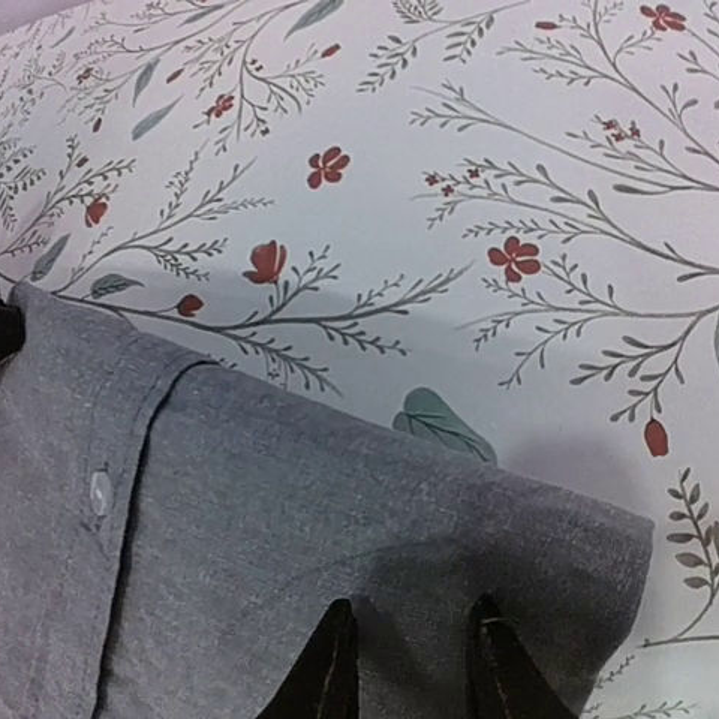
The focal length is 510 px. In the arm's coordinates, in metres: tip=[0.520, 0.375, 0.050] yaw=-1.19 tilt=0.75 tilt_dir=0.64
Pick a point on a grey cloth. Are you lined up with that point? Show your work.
Grey cloth: pixel (153, 520)
Where the gripper would land if lowered vertically: (413, 615)
Error right in the picture ~ -0.071 m
Error up in the picture ~ 0.018 m
Picture right, in the arm's axes = (cos(yaw), sin(yaw)) = (cos(-1.19), sin(-1.19)) = (0.372, -0.928)
Picture up, in the arm's axes = (-sin(yaw), cos(yaw)) = (0.928, 0.372)
Move = error right * picture right + error up * picture up = -0.071 * (0.372, -0.928) + 0.018 * (0.928, 0.372) = (-0.010, 0.073) m
New position = tip + move = (0.520, 0.375) + (-0.010, 0.073) = (0.510, 0.448) m
Distance to move = sqrt((-0.010)**2 + 0.073**2) = 0.074 m
Lined up (within 0.02 m)? 0.074 >= 0.02, so no
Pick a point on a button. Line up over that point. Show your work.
Button: pixel (99, 487)
Where the gripper would land if lowered vertically: (413, 615)
Error right in the picture ~ -0.095 m
Error up in the picture ~ 0.026 m
Picture right, in the arm's axes = (cos(yaw), sin(yaw)) = (cos(-1.19), sin(-1.19)) = (0.372, -0.928)
Picture up, in the arm's axes = (-sin(yaw), cos(yaw)) = (0.928, 0.372)
Move = error right * picture right + error up * picture up = -0.095 * (0.372, -0.928) + 0.026 * (0.928, 0.372) = (-0.011, 0.098) m
New position = tip + move = (0.520, 0.375) + (-0.011, 0.098) = (0.509, 0.473) m
Distance to move = sqrt((-0.011)**2 + 0.098**2) = 0.099 m
Lined up before the move (within 0.02 m)? 0.099 >= 0.02, so no
